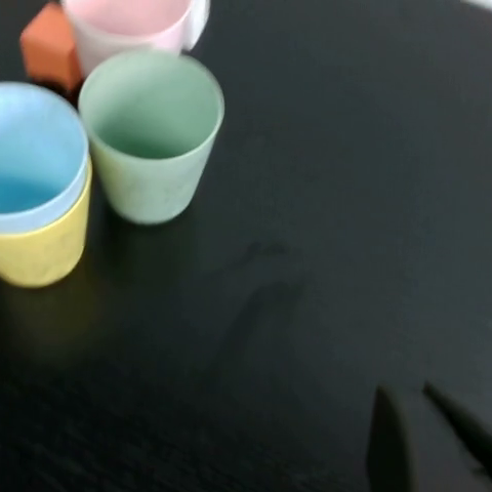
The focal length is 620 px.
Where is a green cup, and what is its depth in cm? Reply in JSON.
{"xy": [151, 138], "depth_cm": 41.1}
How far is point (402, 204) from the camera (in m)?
0.42
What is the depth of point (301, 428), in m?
0.35
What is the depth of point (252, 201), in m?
0.42
